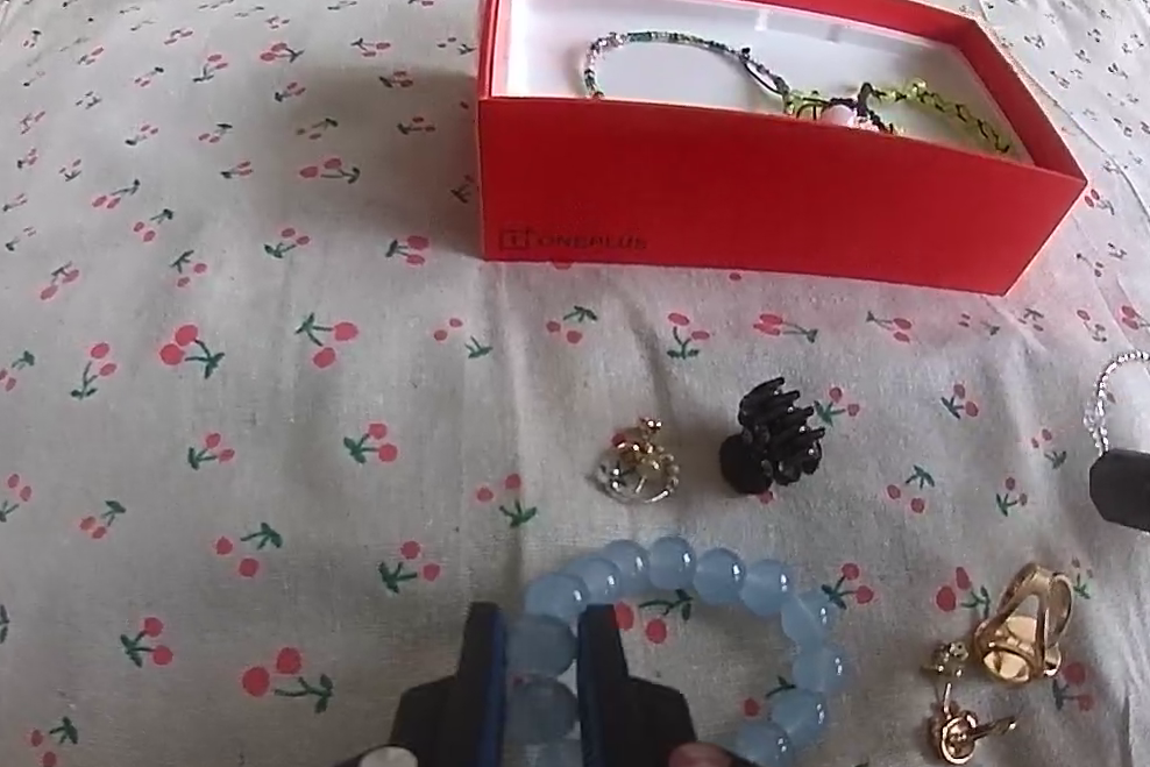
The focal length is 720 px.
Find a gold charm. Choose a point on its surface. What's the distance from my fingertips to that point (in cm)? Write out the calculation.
Where the fingertips would meet: pixel (535, 636), depth ≈ 13.1 cm
Gold charm: pixel (636, 469), depth ≈ 16.2 cm
Ahead = object depth − fingertip depth = 16.2 − 13.1 = 3.1 cm
Right of the fingertips ≈ 2.3 cm
Down from the fingertips ≈ -3.0 cm
Distance = √(ahead² + right² + down²) = √(3.1² + 2.3² + (-3.0)²) = 4.9 cm
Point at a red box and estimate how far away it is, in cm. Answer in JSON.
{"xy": [583, 180], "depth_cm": 17.0}
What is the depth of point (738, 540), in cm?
15.6
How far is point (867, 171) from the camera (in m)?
0.16
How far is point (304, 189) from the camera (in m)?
0.20
